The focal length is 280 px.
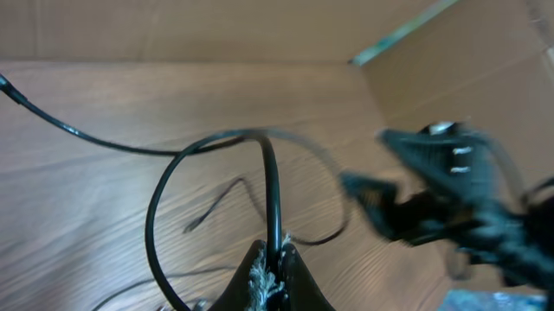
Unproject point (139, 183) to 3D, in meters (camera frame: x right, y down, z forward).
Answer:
(-0.223, 0.044, 0.453)

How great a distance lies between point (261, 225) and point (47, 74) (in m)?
0.435

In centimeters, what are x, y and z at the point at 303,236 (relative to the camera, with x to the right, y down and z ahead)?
(5.5, 17.6, 61.6)

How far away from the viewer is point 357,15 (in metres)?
0.665

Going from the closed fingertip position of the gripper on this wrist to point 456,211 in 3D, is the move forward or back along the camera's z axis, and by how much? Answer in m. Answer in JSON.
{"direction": "forward", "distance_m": 0.141}

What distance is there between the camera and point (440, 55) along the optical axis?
0.810 meters

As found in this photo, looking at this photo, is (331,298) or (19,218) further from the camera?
(331,298)

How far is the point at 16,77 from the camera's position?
39.9 centimetres

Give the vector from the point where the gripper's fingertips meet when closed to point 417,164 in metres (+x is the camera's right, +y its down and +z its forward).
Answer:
(0.118, -0.027, 0.140)

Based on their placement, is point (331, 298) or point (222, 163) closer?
point (222, 163)

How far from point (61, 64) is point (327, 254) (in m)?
0.620

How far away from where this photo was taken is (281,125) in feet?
2.230

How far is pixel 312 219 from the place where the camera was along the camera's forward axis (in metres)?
0.646

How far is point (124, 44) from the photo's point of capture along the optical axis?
464mm

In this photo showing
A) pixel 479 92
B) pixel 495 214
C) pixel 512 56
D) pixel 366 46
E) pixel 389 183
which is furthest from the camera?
pixel 366 46

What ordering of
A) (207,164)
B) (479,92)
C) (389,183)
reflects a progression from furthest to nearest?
1. (479,92)
2. (207,164)
3. (389,183)

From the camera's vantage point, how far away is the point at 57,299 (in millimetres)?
354

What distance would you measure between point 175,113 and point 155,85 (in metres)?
0.062

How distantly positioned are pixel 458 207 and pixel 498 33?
2.345 feet

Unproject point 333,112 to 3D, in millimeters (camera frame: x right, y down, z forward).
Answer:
(162, -127, 820)

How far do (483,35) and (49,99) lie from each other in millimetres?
956

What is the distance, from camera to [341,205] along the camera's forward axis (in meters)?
0.719

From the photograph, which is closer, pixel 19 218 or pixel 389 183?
pixel 389 183

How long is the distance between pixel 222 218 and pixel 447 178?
1.278 feet

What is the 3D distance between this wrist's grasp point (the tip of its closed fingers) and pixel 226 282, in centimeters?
44.1

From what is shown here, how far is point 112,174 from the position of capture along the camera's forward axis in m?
0.433

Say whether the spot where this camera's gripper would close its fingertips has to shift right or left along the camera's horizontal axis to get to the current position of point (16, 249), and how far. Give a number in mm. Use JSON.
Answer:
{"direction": "left", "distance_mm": 324}
